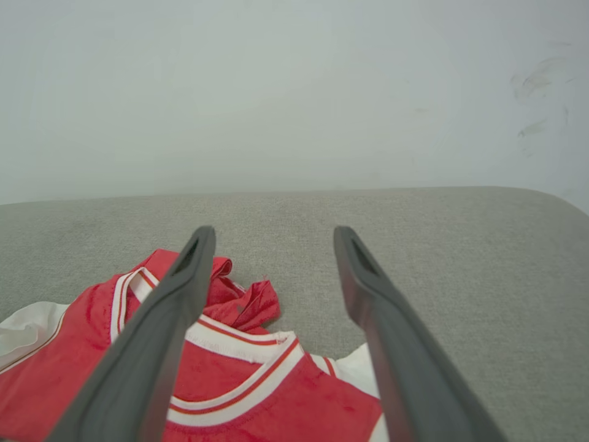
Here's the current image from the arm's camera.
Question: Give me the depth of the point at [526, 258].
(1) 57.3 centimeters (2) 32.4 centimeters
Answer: (2) 32.4 centimeters

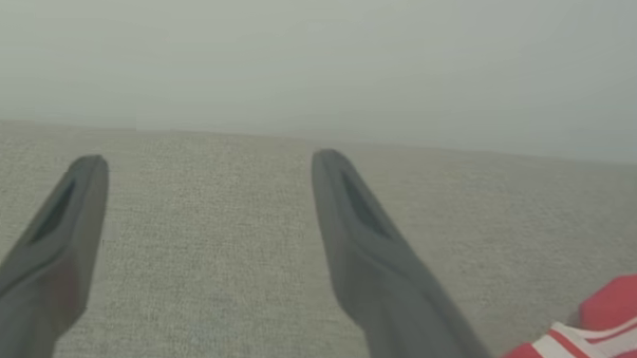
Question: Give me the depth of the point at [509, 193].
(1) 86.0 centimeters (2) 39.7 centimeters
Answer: (2) 39.7 centimeters

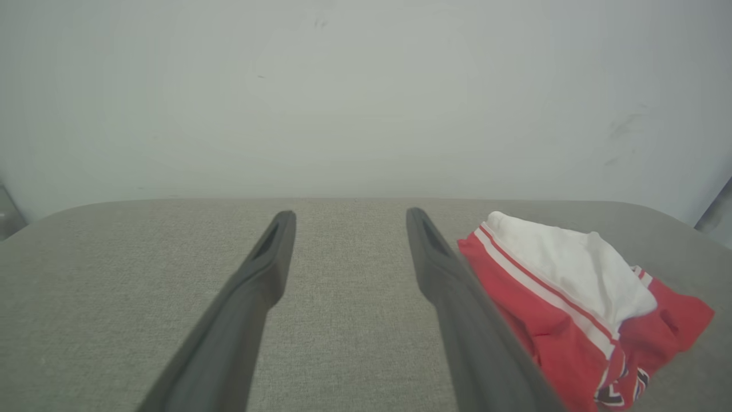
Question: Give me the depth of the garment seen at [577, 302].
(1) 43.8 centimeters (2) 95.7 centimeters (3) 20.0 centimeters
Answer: (3) 20.0 centimeters

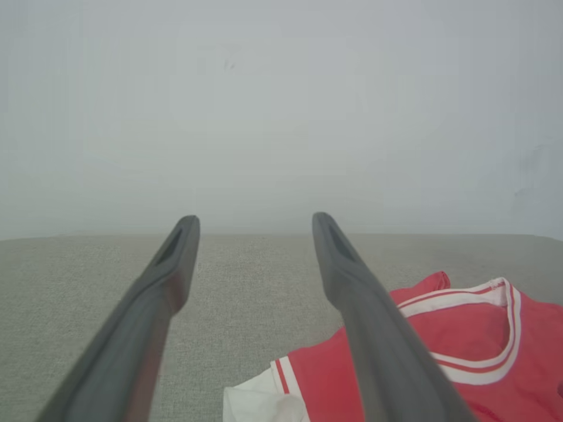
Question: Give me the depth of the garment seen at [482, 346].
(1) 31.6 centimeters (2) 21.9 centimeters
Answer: (2) 21.9 centimeters

